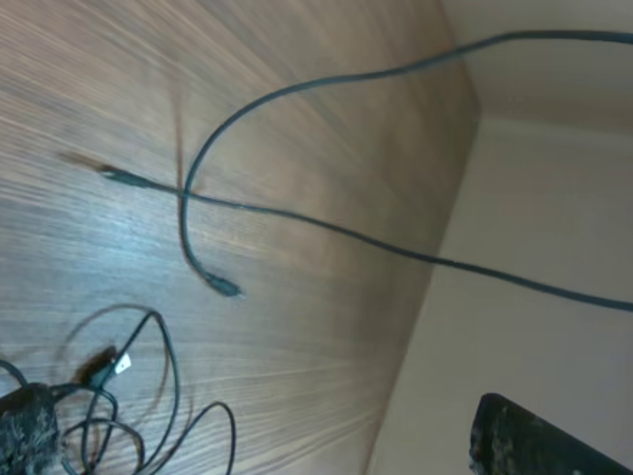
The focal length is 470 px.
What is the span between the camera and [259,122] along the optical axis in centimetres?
38.2

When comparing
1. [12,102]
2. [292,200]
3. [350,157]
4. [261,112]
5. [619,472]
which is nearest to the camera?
[619,472]

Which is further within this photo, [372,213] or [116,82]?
[372,213]

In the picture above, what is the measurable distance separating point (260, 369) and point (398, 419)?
1.822ft

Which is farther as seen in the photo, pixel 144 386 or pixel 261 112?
pixel 261 112

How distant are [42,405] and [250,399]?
0.42 metres

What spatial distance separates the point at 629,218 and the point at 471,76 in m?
0.36

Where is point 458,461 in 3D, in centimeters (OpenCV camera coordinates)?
(26.2, 41.6, 88.1)

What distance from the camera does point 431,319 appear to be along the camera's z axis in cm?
94.6

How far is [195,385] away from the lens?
39.9 centimetres

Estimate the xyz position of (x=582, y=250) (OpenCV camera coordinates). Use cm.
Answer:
(46.1, 2.3, 85.6)

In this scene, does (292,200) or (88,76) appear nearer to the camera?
(88,76)

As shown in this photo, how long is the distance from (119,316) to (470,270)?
756mm

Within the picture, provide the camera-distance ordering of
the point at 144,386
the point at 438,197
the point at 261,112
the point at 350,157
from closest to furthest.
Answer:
1. the point at 144,386
2. the point at 261,112
3. the point at 350,157
4. the point at 438,197

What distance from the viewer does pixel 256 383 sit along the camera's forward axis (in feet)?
1.60

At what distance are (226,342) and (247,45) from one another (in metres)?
0.25

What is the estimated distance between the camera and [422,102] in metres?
0.67

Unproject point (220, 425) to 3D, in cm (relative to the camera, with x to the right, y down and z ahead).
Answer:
(-9.5, 18.6, 44.9)

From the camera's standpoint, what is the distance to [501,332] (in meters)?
0.89

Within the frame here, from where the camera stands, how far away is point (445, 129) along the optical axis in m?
0.79

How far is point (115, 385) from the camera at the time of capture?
0.32 meters

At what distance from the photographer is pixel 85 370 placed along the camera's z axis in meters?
0.29

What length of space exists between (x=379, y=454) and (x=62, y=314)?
833 millimetres
